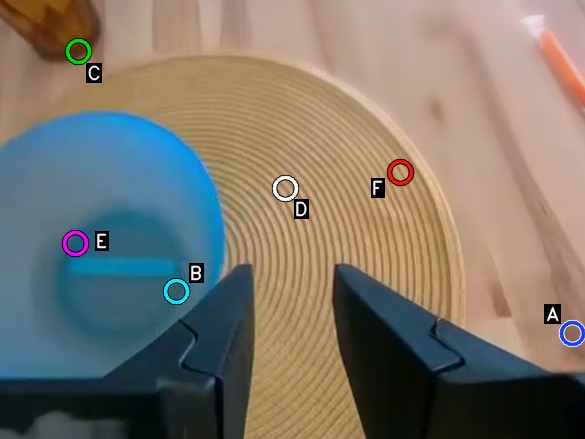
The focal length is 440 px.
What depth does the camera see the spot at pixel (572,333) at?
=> Approximately 27.4 cm.
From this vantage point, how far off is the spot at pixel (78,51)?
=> Approximately 36.3 cm.
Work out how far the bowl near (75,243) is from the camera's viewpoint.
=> Approximately 29.8 cm.
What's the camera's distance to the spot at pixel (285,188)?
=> Approximately 31.3 cm.
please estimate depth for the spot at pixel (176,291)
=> Approximately 28.6 cm.
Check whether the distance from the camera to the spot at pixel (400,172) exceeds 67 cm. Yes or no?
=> No.
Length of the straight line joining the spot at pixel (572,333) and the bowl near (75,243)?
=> Approximately 32.5 cm.
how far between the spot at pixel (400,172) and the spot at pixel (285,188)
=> Approximately 8.2 cm.
